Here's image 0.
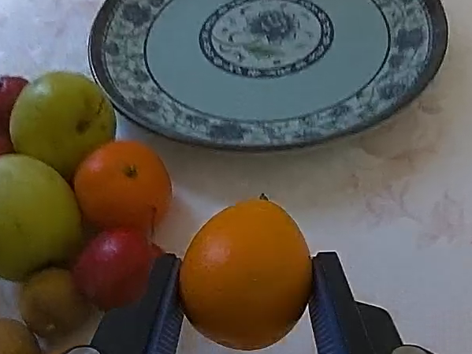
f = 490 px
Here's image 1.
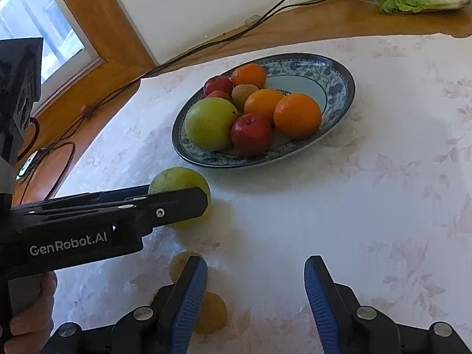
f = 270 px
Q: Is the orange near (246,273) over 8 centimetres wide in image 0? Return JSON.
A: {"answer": false}
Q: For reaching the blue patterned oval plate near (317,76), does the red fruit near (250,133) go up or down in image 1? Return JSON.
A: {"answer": "up"}
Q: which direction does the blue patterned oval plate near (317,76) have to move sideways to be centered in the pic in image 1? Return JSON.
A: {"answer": "left"}
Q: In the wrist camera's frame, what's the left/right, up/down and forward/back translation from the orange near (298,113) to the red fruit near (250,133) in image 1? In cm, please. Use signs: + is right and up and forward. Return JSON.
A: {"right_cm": -3.4, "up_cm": -1.4, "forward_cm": 0.4}
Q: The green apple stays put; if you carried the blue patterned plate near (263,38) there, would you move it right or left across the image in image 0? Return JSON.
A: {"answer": "left"}
